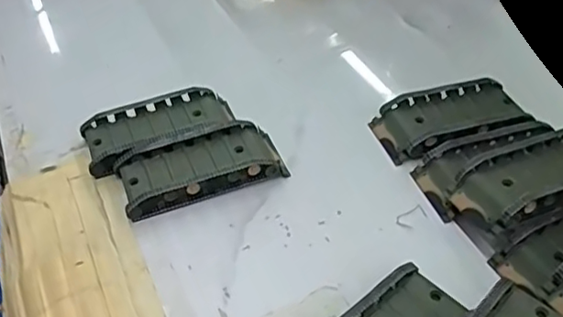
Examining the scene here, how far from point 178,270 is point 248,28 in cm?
28.9

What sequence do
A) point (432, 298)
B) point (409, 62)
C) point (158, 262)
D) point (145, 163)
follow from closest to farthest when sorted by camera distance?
point (432, 298) < point (158, 262) < point (145, 163) < point (409, 62)

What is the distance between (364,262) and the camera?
31.5cm

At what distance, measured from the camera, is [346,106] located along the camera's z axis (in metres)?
0.596

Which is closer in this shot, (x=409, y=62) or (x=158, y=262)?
(x=158, y=262)

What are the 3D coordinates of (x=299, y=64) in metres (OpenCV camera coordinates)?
(0.017, -0.092, 0.578)

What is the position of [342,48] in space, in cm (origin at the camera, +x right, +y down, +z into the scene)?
(5.9, -10.7, 57.5)

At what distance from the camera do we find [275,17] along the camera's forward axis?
1.772 ft

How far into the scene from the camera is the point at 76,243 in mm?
322

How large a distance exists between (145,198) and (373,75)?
0.322 m

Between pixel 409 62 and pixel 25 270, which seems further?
pixel 409 62

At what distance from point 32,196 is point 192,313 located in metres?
0.133

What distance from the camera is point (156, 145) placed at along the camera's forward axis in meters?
0.364

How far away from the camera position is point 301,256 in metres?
0.322

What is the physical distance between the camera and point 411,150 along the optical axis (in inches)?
14.36

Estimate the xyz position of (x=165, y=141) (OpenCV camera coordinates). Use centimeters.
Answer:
(-7.2, -1.0, 36.6)

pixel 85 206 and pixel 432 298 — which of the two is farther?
pixel 85 206

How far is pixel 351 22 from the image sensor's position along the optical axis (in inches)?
22.01

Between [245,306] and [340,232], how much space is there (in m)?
0.070

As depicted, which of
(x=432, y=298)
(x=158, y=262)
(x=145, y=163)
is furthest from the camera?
(x=145, y=163)

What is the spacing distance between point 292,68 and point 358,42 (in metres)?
0.068

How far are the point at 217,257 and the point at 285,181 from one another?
67 millimetres

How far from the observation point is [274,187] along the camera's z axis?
0.358 m
